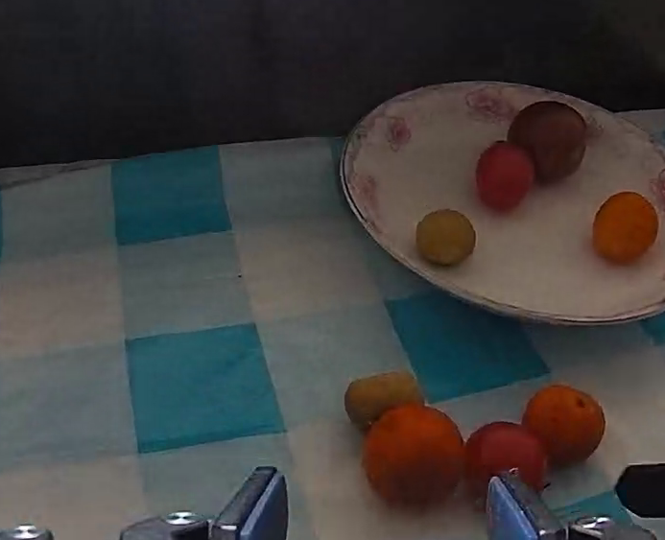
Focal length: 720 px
> What's the depth of the spot at x=197, y=498 in this frame? Report lengths in cm. A rough figure will do.
23
> How far off is the spot at x=149, y=1 from whoever took this picture? Report lengths in cm. A rough figure will do.
30
> Please report the distance between the lens and the spot at x=507, y=435. Report lengths in cm. A rough figure will do.
22
> Camera-to-spot at x=615, y=407 range? Report lengths in cm. A rough figure will do.
26
> Checking: how far is the spot at x=89, y=228 from my camera right now? Report lengths in cm. A rough figure will do.
31
> What's the distance to the spot at x=194, y=198 from the camera position? Report lengths in cm. A rough figure will do.
33
> What distance is the spot at x=140, y=105 from the camera at? Report lengths in cm. A rough figure will do.
33
